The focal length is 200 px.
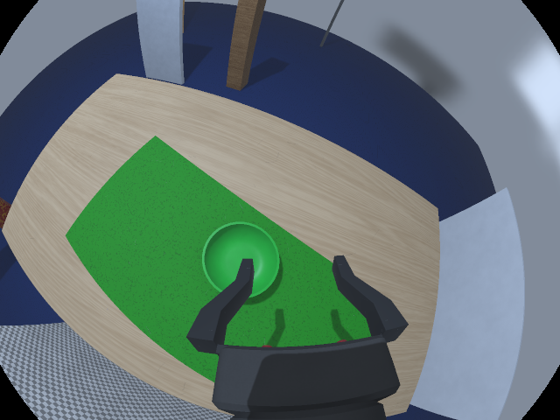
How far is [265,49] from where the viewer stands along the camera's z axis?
1716 mm

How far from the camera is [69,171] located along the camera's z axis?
218mm

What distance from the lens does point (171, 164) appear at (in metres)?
0.280

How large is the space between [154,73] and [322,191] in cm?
173.3

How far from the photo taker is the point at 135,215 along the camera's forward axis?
0.236 meters

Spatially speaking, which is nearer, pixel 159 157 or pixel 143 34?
pixel 159 157

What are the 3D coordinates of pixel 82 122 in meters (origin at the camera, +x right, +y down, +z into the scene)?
(-0.443, -0.195, 0.256)

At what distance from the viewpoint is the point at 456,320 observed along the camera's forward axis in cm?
28.6

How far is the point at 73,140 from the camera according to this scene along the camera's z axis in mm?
237

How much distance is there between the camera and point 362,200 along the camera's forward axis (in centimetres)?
35.0

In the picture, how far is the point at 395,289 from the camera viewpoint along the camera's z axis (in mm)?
298

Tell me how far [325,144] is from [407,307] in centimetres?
36.0

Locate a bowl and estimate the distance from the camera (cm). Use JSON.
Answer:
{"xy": [235, 248], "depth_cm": 25.7}

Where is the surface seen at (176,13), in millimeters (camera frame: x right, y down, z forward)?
(-637, -1208, 667)

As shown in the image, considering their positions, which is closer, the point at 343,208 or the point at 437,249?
the point at 343,208

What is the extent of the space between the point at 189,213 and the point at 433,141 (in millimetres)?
2874

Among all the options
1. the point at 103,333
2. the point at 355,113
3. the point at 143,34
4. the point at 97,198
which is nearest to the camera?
the point at 103,333

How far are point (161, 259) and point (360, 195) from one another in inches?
13.60
